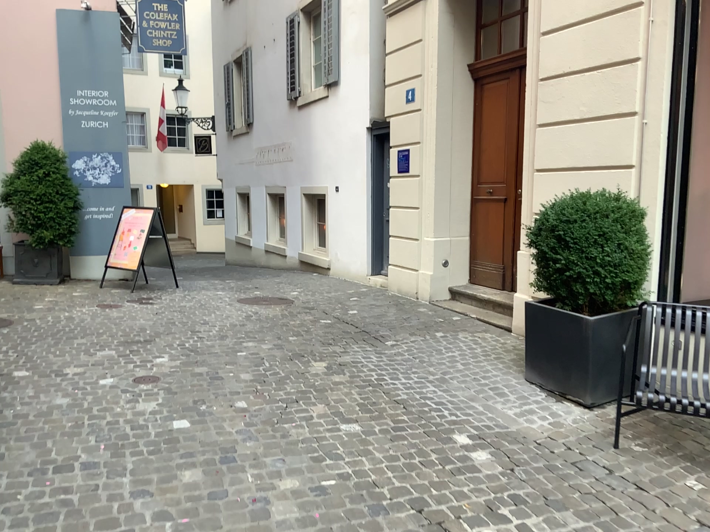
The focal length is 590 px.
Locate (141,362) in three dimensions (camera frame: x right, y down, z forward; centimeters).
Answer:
(-147, 69, 418)

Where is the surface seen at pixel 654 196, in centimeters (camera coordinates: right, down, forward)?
(215, -49, 416)

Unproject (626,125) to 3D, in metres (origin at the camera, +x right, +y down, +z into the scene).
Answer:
(2.03, -1.03, 4.31)

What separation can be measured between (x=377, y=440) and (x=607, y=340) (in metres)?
1.70

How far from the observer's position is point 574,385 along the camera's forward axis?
3.98 m

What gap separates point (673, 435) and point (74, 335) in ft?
14.3

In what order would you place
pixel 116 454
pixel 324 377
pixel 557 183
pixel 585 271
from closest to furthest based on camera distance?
pixel 116 454 < pixel 585 271 < pixel 324 377 < pixel 557 183

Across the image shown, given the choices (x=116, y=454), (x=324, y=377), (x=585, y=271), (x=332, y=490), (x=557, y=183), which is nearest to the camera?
(x=332, y=490)

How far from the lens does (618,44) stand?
431cm

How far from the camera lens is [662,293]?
14.1 feet

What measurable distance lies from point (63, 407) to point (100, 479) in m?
0.88

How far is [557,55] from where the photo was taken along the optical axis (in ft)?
15.8

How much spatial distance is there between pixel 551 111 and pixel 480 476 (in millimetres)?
3222

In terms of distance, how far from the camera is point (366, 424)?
341cm

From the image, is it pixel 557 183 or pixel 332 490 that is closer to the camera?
pixel 332 490

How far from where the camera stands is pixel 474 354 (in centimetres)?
489

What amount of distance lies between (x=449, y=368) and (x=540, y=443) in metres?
1.25

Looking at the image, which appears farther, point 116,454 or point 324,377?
point 324,377

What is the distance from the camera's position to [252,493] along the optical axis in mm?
2594

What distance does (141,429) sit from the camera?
314 centimetres

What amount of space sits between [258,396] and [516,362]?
2151 millimetres

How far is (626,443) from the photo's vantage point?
11.0 feet
